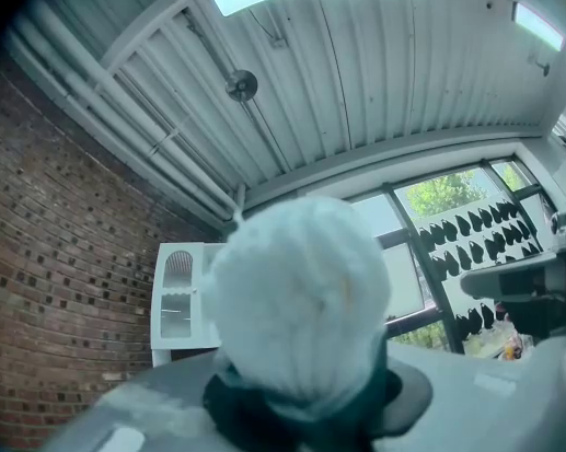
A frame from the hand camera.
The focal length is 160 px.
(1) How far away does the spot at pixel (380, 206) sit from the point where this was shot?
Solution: Approximately 5.7 feet
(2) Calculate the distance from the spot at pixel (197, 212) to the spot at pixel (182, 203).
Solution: Approximately 0.7 feet
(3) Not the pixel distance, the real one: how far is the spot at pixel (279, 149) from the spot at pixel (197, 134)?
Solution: Approximately 2.6 feet
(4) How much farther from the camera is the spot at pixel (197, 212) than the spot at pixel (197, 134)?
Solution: Approximately 1.1 feet
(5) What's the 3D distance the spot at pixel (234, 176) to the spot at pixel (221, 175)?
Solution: Approximately 0.5 feet
